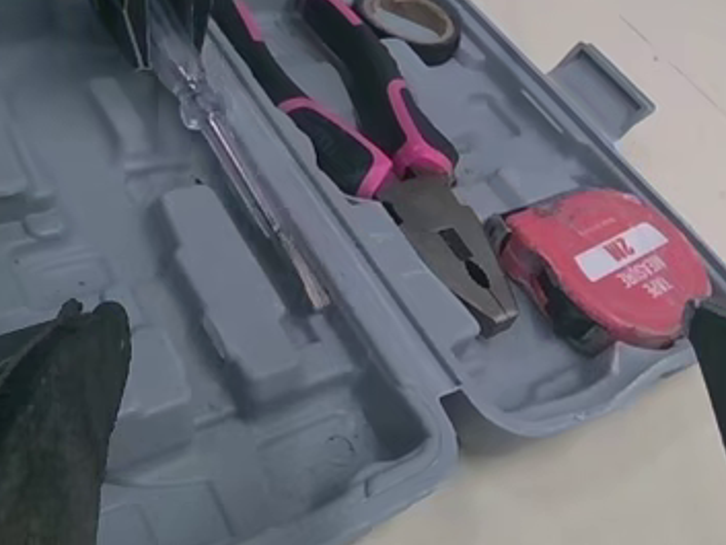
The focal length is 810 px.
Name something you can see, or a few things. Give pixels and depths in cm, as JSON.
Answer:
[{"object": "black tape roll", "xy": [395, 11], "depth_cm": 32.3}]

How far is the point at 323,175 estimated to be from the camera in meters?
0.239

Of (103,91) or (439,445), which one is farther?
(103,91)

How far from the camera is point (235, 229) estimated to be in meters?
0.215

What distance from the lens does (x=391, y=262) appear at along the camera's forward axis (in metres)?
0.225

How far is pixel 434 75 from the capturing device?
30.2 cm

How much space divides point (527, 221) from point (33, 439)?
0.199m

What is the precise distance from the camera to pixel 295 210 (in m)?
0.223

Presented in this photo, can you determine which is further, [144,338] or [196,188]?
[196,188]

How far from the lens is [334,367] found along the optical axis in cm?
20.0

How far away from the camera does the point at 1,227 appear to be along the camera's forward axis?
19.7cm

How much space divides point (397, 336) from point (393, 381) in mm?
14

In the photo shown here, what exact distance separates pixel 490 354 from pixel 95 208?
11.4cm

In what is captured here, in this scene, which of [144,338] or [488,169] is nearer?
[144,338]

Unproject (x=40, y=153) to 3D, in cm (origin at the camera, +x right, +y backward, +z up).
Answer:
(-8.8, -21.8, 3.2)

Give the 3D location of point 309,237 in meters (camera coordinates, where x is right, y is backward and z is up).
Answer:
(-0.015, -0.218, 0.009)

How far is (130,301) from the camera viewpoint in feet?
0.642

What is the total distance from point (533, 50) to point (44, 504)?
1.086ft
